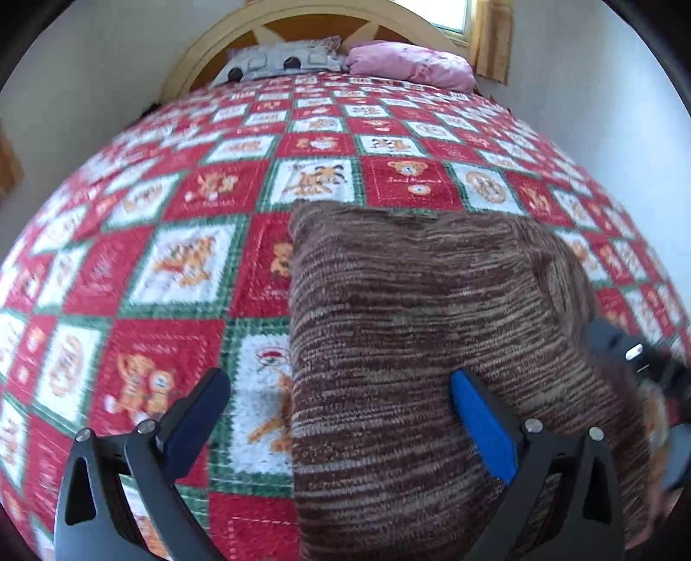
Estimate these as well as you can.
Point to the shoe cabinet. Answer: Shoe cabinet not found.
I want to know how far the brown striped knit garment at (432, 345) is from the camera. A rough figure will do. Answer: 0.11m.
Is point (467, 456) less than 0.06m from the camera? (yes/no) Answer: No.
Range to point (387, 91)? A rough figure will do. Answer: 0.58m.
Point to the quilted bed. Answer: (172, 268)
